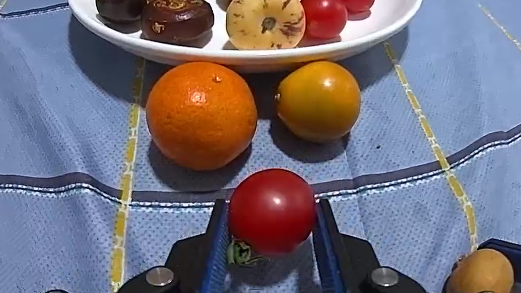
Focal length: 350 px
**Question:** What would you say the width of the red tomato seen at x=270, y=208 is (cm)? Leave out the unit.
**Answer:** 2.8

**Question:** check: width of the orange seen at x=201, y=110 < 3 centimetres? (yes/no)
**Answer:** No.

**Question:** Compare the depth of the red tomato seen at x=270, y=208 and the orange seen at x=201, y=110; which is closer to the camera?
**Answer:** red tomato

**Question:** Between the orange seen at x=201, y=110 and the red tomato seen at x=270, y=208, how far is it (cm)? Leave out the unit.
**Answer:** 4.9

